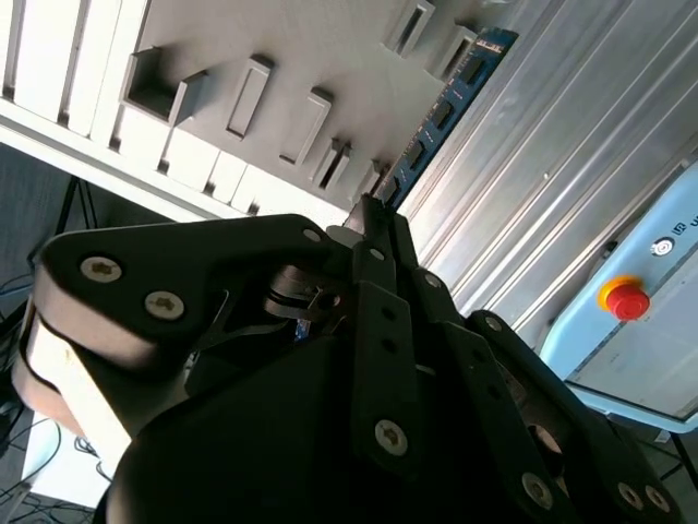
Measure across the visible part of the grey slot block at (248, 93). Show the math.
Physical span ≈ 5.8 cm
Endpoints: (232, 134), (263, 57)
Apparent span = √((263 − 232)² + (134 − 57)²) = 83 px
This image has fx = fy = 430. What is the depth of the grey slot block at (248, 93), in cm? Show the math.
Distance from the camera = focal length × physical span ÷ apparent span = 430 × 5.8 ÷ 83 = 30.0 cm
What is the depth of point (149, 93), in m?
0.302
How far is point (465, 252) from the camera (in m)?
0.388
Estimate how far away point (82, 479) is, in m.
1.802
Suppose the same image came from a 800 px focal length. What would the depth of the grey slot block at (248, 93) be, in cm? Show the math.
Distance from the camera = focal length × physical span ÷ apparent span = 800 × 5.8 ÷ 83 = 55.9 cm
